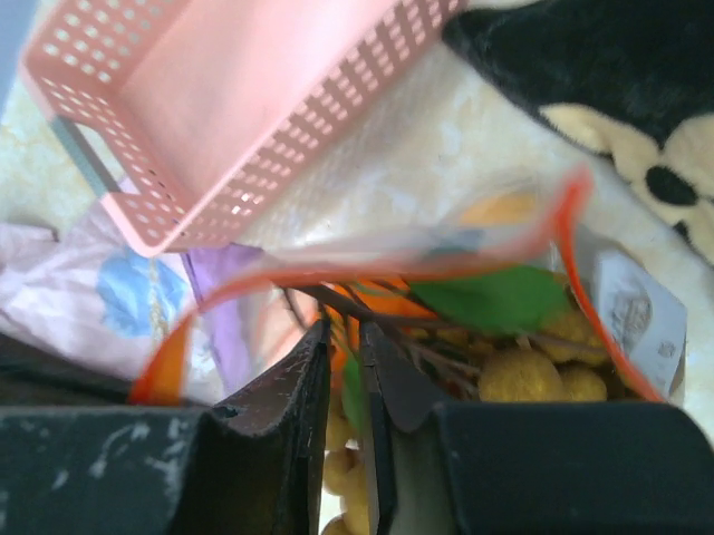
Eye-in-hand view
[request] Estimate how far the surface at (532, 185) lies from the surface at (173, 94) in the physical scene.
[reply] The surface at (173, 94) and the surface at (532, 185) sit about 31.5 centimeters from each other.
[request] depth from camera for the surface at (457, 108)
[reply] The estimated depth of the surface at (457, 108) from the camera is 31.2 centimeters.
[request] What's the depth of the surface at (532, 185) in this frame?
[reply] The depth of the surface at (532, 185) is 29.6 centimeters.
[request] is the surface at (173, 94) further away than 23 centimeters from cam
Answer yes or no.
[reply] yes
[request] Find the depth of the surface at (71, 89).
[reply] The camera is separated from the surface at (71, 89) by 36.3 centimeters.
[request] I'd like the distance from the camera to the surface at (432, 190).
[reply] The z-distance from the camera to the surface at (432, 190) is 31.8 centimeters.
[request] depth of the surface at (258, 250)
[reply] From the lens, the surface at (258, 250) is about 36.1 centimeters away.
